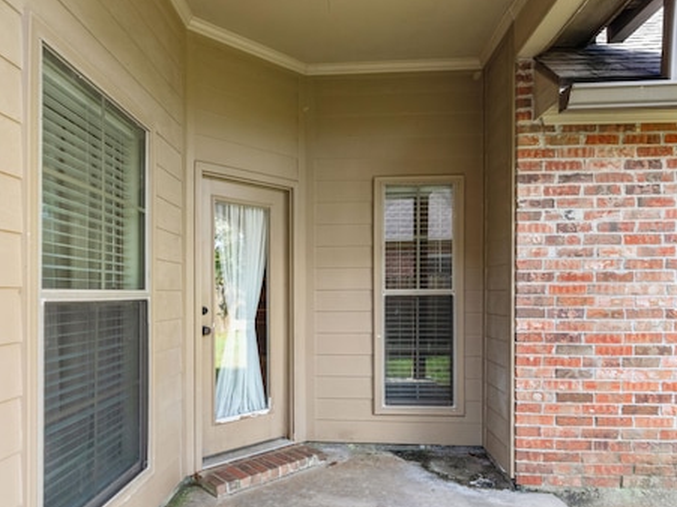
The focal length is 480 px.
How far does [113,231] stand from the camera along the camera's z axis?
219 centimetres

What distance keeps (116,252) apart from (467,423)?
283 centimetres

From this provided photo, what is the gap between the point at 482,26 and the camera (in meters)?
3.28

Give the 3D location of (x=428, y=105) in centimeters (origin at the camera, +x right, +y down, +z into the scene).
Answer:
(70, -115, 379)

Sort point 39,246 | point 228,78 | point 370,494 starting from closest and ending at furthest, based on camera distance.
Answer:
point 39,246 < point 370,494 < point 228,78

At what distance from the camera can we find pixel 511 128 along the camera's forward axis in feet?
10.3

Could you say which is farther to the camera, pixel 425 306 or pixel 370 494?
pixel 425 306

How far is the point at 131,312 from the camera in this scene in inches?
91.0

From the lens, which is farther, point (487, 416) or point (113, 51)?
point (487, 416)

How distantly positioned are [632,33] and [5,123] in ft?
11.3

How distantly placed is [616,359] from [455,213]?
1466mm

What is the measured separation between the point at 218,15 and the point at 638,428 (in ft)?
12.0

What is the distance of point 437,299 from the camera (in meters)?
3.76

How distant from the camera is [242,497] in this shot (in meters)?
2.79

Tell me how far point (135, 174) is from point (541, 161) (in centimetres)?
238

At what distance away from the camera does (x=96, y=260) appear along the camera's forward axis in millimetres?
2019

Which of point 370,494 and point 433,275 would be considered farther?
point 433,275

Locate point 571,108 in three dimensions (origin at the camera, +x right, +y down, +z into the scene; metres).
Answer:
(1.26, -0.78, 2.65)

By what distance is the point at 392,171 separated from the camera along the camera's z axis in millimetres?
3777

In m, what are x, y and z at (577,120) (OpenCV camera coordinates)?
(1.44, -0.80, 2.96)

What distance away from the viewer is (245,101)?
3.45 meters

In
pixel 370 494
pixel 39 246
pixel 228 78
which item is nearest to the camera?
pixel 39 246

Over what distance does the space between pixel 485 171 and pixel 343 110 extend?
1.21 meters
